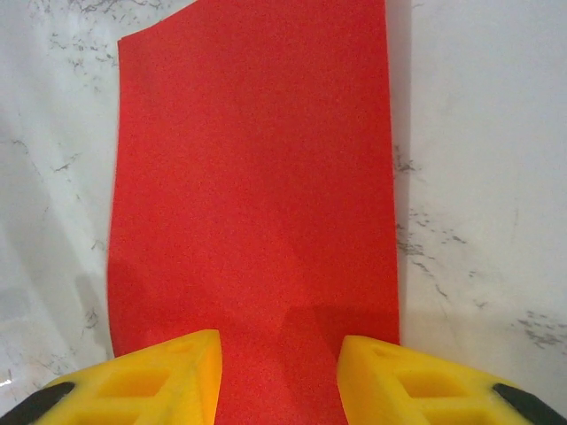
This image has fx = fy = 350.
Need to know the nearer one: the point at [482, 125] or the point at [105, 28].
Answer:
point at [482, 125]
What's the depth of the point at [496, 110] in this frame (cm)? Roughly is fine. Number only.
Answer:
7
Of the two, the point at [138, 208] and the point at [235, 112], which is closest to the camera?
Answer:
point at [235, 112]
Could you estimate how far the point at [276, 264] is from the camera (cm)? Roughly is fine. Number only.
Answer:
10
What is the distance between the camera and the point at [224, 329] (cm)? Roughly is fine. Number only.
Answer:
12
